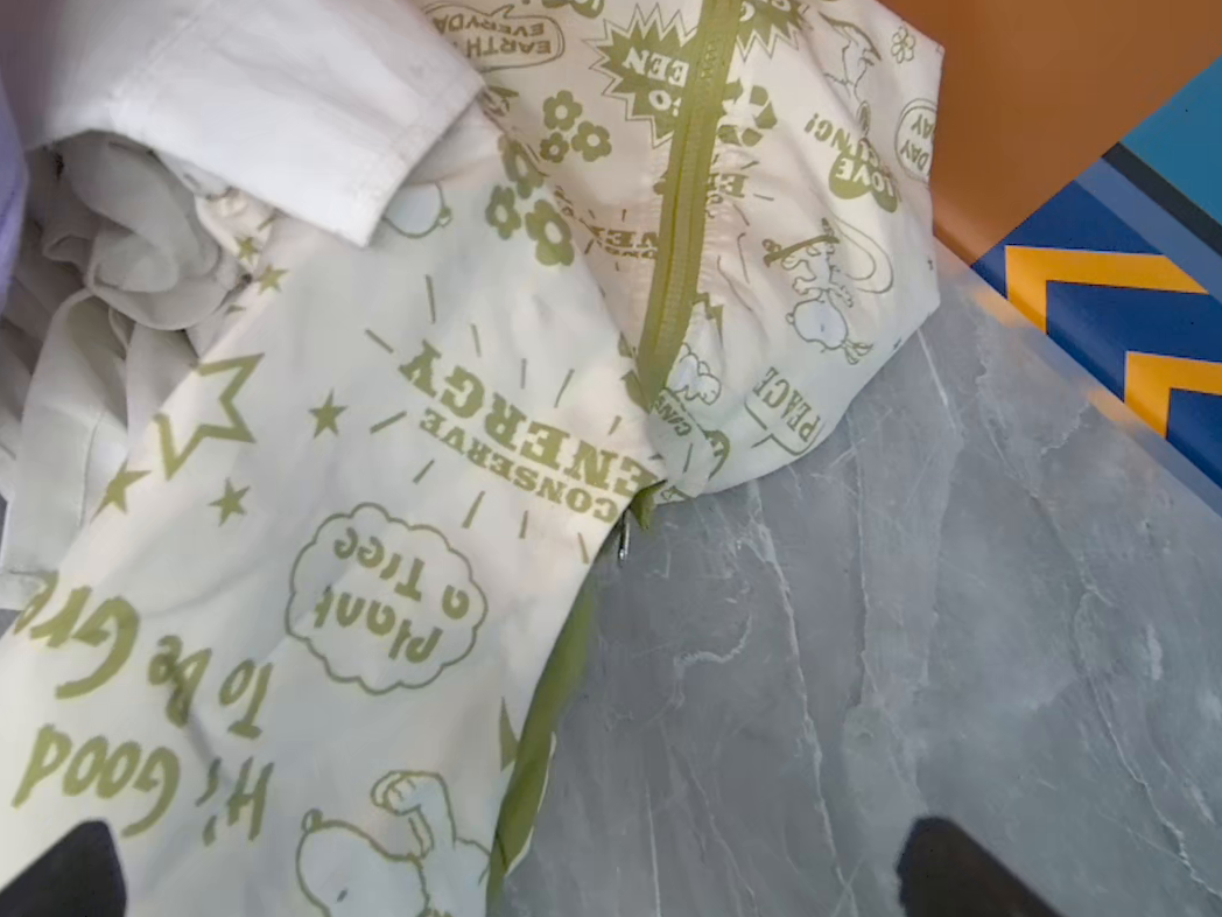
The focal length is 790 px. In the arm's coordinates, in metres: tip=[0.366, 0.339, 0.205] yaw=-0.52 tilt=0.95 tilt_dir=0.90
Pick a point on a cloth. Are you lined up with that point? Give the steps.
Cloth: pixel (393, 400)
Going straight down, the gripper lands at: (403, 848)
Gap right in the image ≈ -0.011 m
Gap up in the image ≈ 0.098 m
Image right, in the arm's axes = (cos(yaw), sin(yaw)) = (cos(-0.52), sin(-0.52)) = (0.868, -0.497)
Image up, in the arm's axes = (-sin(yaw), cos(yaw)) = (0.497, 0.868)
Move = gap right * image right + gap up * image up = -0.011 * (0.868, -0.497) + 0.098 * (0.497, 0.868) = (0.039, 0.091) m
Goal = tip + move = (0.366, 0.339) + (0.039, 0.091) = (0.405, 0.430) m
Distance to move = sqrt(0.039^2 + 0.091^2) = 0.099 m
Lined up (within 0.02 m)? 0.099 >= 0.02, so no
